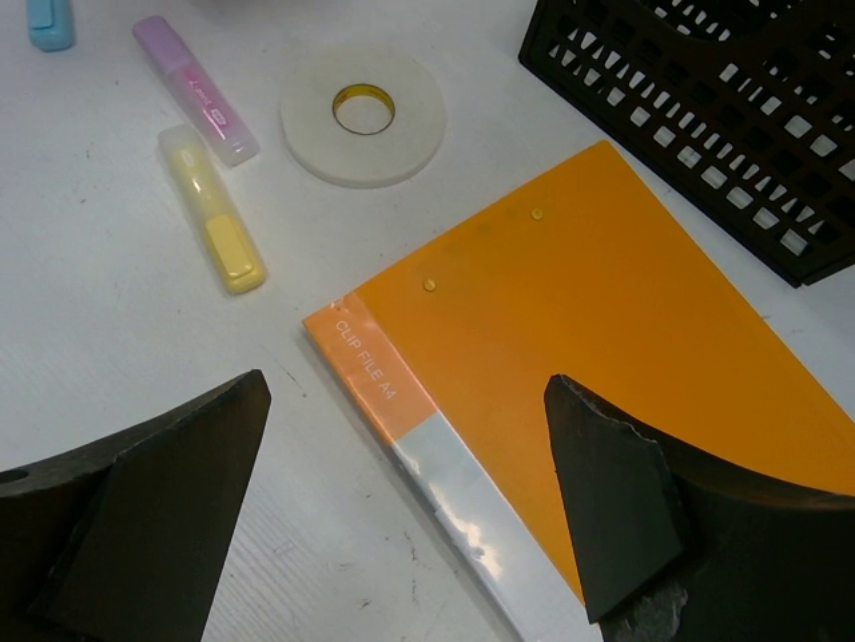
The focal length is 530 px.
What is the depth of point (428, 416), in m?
0.29
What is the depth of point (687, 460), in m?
0.09
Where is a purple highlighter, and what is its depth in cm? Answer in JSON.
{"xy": [191, 86], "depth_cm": 33.3}
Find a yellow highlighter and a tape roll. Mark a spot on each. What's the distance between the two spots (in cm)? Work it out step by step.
Yellow highlighter: pixel (233, 250), depth ≈ 30.3 cm
Tape roll: pixel (381, 159), depth ≈ 34.1 cm
Difference across the image ≈ 10.5 cm
Depth difference = 34.1 - 30.3 = 3.8 cm
Total distance = √(difference across the image² + depth difference²) = √(10.5² + 3.8²) = 11.2 cm
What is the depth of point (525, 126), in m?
0.37
